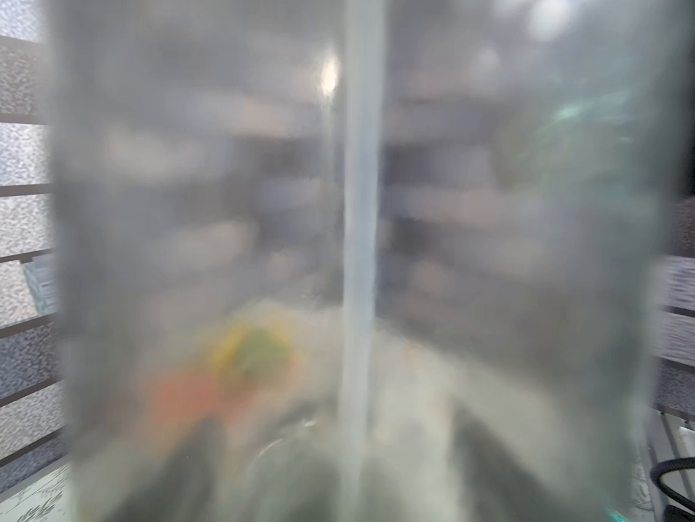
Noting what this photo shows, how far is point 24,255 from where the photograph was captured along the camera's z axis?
39.3 centimetres

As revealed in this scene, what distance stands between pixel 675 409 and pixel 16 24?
1171 millimetres

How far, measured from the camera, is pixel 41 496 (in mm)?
391

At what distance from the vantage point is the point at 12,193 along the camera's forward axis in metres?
0.374

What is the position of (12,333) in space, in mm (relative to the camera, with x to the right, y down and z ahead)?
(-479, 97, 395)

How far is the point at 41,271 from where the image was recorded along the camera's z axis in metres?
0.410

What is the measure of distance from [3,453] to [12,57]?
0.518 m

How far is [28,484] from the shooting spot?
0.413 m

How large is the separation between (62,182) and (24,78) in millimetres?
180

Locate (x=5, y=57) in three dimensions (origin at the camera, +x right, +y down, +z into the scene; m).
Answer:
(-0.439, -0.244, 0.353)

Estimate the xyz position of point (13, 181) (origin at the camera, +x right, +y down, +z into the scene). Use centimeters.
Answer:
(-45.3, -10.1, 37.4)

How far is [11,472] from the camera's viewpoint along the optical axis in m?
0.417

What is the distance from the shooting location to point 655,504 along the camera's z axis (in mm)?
412

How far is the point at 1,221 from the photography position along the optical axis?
371 mm

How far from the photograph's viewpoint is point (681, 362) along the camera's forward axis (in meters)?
0.536
